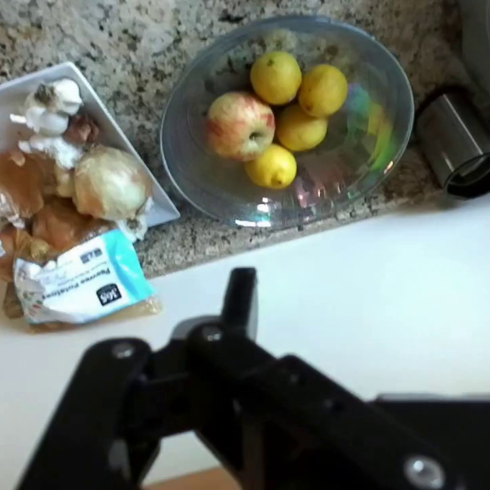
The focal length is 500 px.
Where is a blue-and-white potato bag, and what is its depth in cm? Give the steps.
Location: (90, 283)
Edges: (19, 300), (138, 264)
Span in the image = √((138 − 19)² + (300 − 264)²) = 124 px
Real span ≈ 15.4 cm
Depth = focal length × real span ÷ span in the image = 500 × 15.4 ÷ 124 = 62.1 cm
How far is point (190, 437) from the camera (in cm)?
60.8
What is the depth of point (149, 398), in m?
0.109
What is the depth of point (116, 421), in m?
0.087
